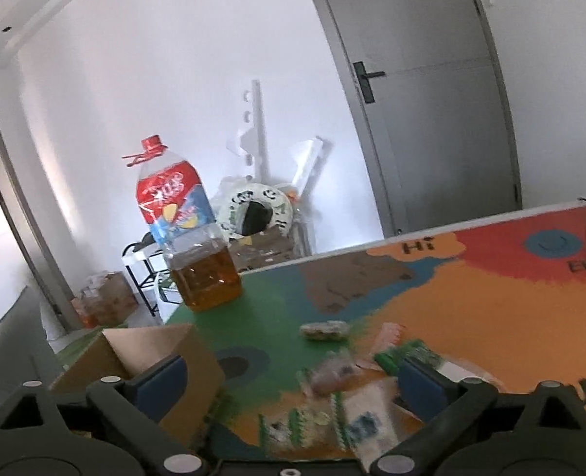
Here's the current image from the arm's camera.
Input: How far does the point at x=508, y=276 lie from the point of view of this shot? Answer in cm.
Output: 40.6 centimetres
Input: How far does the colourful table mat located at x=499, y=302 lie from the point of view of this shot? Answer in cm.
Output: 37.0 centimetres
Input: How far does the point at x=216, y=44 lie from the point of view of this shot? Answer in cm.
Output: 178.3 centimetres
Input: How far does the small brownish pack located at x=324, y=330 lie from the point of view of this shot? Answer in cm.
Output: 41.0 centimetres
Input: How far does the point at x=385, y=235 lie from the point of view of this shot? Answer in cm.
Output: 207.3 centimetres
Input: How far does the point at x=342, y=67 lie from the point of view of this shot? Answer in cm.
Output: 174.2 centimetres
